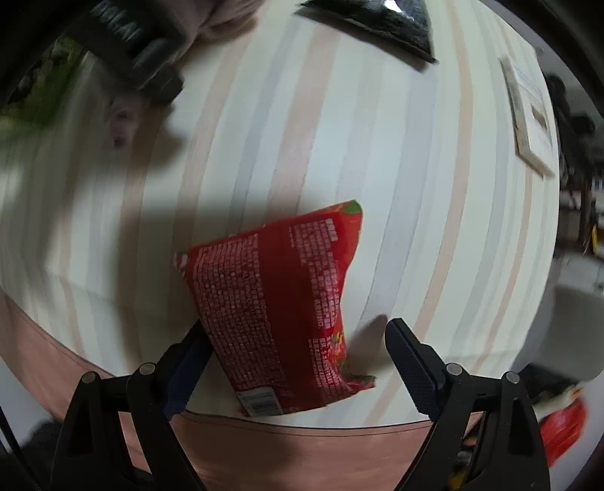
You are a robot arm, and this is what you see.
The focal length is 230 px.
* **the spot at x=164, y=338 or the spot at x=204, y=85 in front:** the spot at x=204, y=85
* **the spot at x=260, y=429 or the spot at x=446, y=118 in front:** the spot at x=446, y=118
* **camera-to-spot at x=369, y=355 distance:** 5 inches
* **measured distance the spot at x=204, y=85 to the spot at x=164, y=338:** 6 inches
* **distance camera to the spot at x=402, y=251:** 5 inches
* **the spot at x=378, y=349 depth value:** 5 inches
